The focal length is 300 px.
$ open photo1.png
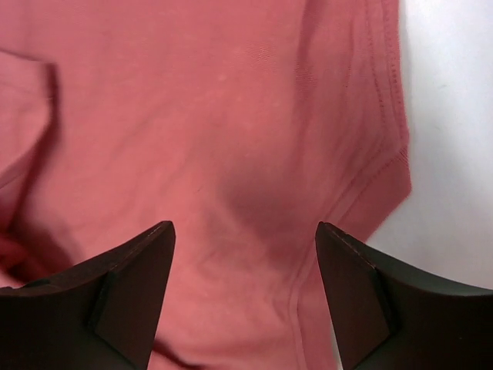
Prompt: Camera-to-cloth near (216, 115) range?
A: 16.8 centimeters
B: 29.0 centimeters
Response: A

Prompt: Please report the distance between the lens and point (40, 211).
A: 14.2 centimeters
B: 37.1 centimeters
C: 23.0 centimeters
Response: C

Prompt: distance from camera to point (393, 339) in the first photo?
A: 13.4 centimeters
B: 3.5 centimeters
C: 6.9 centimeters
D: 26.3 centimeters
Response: C

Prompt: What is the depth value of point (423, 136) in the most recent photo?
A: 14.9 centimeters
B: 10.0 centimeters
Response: A

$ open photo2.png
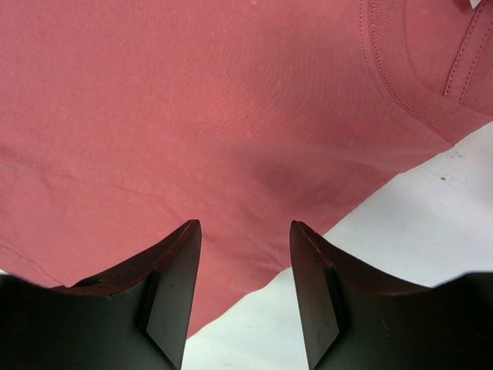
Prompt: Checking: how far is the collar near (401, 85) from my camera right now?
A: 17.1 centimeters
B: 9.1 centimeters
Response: A

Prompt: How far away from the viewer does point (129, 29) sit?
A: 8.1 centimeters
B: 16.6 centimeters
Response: B

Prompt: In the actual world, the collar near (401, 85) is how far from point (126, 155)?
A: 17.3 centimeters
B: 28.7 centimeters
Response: A

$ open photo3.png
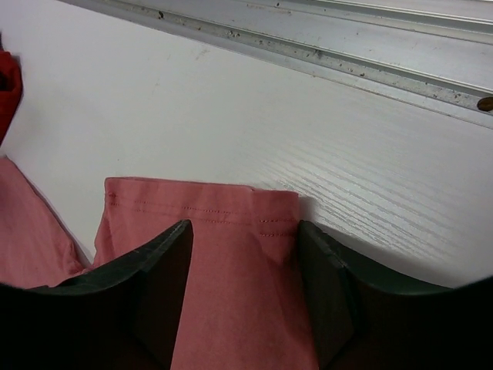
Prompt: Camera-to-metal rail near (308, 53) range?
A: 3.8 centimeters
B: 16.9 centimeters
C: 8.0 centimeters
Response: B

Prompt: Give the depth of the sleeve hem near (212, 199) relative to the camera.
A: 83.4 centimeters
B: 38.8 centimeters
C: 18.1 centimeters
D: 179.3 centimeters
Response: C

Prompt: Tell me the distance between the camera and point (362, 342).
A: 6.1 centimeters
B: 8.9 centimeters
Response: A

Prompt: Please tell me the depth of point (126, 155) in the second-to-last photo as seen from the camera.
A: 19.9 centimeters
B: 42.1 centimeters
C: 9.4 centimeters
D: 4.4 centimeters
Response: A

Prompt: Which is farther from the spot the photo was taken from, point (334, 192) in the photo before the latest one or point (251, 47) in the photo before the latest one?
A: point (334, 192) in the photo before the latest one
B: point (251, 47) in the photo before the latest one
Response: A

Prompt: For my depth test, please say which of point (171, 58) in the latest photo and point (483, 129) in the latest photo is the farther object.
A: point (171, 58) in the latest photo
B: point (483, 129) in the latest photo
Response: A

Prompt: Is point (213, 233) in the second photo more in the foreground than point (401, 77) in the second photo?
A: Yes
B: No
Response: B

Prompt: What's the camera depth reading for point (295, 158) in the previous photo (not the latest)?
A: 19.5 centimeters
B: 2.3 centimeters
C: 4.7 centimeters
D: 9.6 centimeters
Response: A

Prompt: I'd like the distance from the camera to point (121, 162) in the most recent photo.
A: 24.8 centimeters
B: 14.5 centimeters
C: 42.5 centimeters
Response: A

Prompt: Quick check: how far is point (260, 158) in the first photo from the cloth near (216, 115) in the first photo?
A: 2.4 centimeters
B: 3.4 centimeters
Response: B

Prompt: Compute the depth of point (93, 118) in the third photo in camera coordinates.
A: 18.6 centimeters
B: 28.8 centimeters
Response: B

